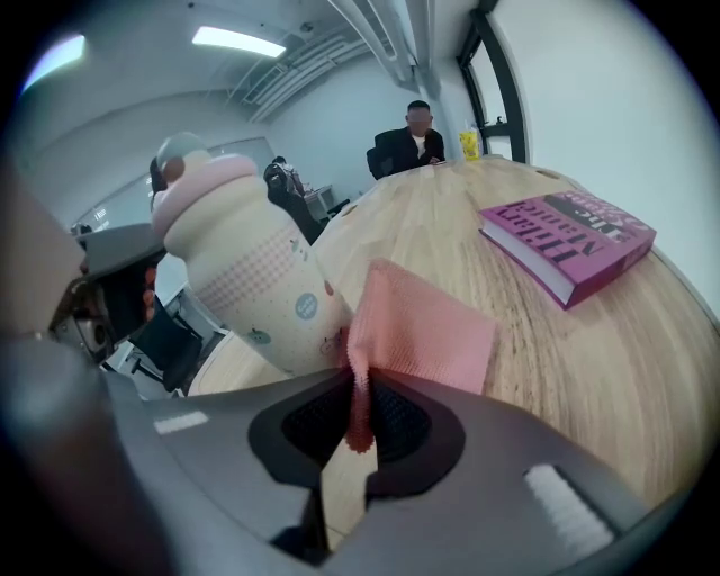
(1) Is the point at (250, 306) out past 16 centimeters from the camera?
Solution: no
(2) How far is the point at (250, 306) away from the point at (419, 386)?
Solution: Just about 9 centimeters.
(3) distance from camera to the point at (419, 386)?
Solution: I'd say 7 centimeters.
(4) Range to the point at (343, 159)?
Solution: Roughly 283 centimeters.
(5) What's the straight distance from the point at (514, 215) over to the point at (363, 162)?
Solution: 344 centimeters
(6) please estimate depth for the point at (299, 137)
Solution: Its depth is about 266 centimeters.
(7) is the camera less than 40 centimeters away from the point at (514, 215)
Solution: yes
